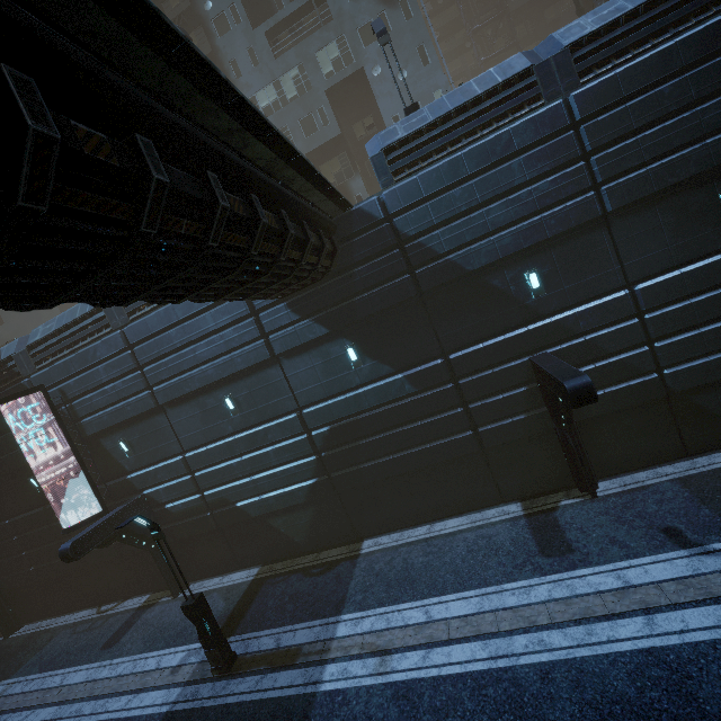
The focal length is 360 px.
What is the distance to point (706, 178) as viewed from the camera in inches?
408

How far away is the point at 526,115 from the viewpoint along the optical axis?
1116 cm

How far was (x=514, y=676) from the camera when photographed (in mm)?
7684

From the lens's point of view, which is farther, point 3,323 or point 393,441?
point 3,323

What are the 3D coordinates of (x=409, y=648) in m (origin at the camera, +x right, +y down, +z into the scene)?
(1.27, 7.45, 9.34)

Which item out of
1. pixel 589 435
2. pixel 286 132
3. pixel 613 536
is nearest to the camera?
pixel 613 536

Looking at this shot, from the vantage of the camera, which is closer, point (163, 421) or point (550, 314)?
point (550, 314)

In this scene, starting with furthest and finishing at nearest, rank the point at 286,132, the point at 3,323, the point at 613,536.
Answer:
the point at 3,323, the point at 286,132, the point at 613,536

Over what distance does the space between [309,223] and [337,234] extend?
2.51 meters

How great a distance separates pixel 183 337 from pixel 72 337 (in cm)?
597

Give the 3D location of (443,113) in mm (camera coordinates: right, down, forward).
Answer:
(2693, -8044, 11727)

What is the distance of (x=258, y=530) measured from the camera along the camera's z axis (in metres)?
15.9

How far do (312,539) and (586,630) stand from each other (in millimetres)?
10357

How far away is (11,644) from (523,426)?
27.4m

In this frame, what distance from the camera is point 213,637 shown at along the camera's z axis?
1091 cm

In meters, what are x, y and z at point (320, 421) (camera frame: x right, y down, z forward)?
(-1.56, 2.40, 14.07)

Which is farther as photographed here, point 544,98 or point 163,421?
point 163,421

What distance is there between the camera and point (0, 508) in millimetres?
19141

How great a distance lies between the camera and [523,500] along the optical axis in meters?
13.1

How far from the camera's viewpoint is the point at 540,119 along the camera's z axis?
35.3 feet

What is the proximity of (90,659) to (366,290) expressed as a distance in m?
18.4

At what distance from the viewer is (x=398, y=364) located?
1323 centimetres

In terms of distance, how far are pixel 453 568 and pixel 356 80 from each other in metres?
30.0
